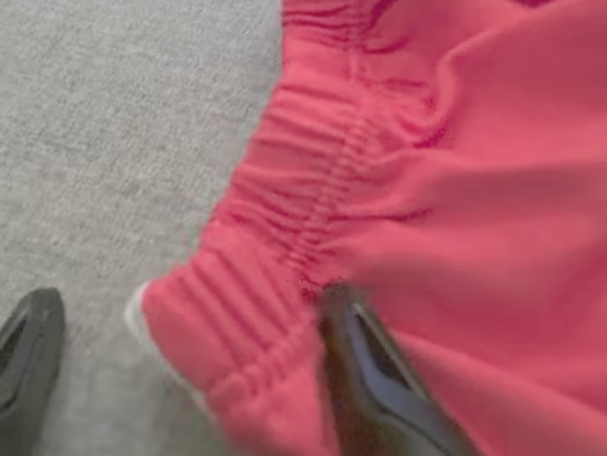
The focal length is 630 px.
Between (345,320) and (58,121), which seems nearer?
(345,320)

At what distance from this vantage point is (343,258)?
110 mm

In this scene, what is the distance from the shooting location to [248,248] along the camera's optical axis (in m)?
0.104

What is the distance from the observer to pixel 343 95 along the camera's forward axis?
0.124 metres

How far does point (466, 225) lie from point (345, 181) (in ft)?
0.069

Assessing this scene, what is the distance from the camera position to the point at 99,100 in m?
0.139

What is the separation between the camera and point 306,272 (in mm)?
109

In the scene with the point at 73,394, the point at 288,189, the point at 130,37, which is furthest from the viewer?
the point at 130,37

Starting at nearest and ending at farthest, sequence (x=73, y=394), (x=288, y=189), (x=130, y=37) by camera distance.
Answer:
1. (x=73, y=394)
2. (x=288, y=189)
3. (x=130, y=37)

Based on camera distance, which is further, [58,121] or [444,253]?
[58,121]

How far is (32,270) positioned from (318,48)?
0.238ft

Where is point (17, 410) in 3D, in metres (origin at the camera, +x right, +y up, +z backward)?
(-0.037, -0.024, -0.077)

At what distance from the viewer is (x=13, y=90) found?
138mm

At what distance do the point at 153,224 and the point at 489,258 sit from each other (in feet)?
0.190

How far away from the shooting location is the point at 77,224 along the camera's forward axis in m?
0.114

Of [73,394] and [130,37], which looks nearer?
[73,394]

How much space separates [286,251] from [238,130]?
0.038m

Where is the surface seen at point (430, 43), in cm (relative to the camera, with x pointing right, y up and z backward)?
(2.4, 3.6, -13.1)

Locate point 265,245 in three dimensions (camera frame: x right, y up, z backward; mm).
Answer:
(-7, -3, -110)

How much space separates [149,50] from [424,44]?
2.58 inches

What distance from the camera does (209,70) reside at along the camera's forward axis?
0.152 m

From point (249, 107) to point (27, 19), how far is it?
69 mm

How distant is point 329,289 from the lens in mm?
105
